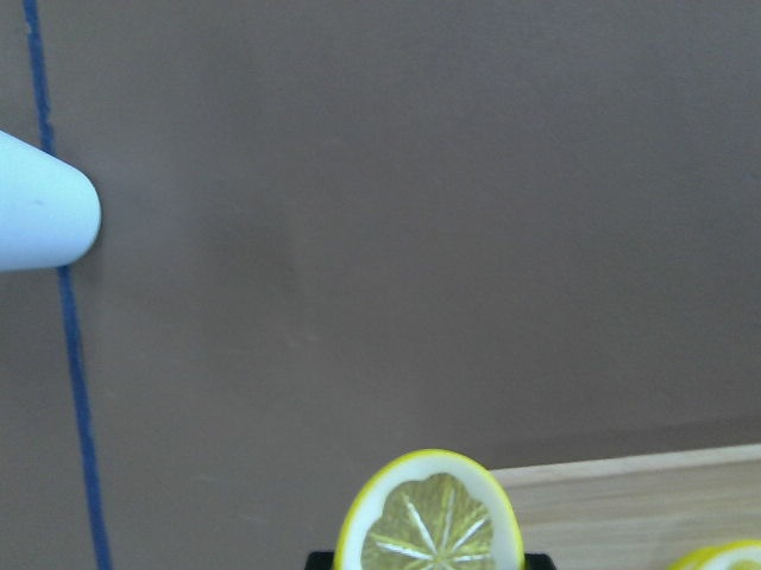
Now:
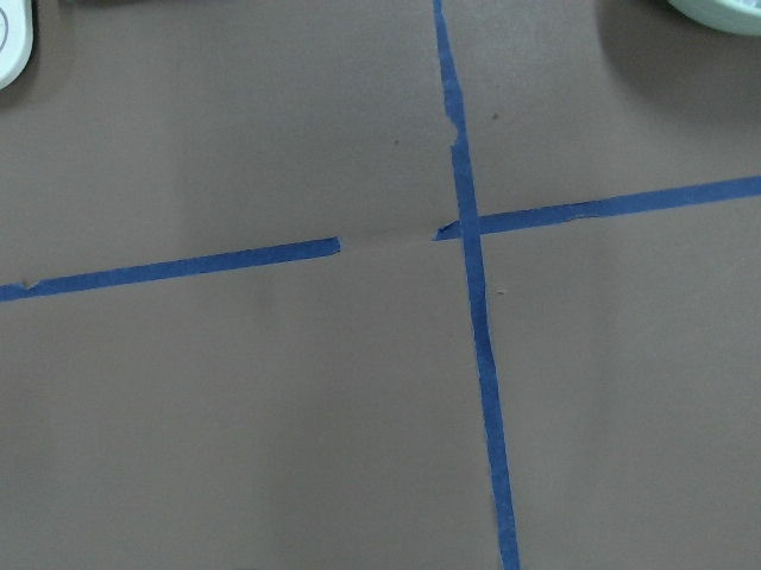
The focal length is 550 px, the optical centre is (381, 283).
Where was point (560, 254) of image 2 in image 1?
out of view
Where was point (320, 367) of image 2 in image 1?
out of view
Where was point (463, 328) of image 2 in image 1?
out of view
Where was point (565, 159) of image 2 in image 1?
out of view
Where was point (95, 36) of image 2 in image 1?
out of view
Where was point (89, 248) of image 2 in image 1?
out of view
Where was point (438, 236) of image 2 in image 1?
out of view
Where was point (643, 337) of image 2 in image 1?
out of view
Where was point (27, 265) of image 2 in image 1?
out of view
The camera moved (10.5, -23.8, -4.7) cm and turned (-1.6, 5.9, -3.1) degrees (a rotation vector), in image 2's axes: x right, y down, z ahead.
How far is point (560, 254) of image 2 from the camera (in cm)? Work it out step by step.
Same point in image 1: out of view, so can't triangulate
Estimated depth ~ 29.1 cm
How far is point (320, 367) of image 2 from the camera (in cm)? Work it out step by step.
Same point in image 1: out of view, so can't triangulate
Estimated depth ~ 30.7 cm
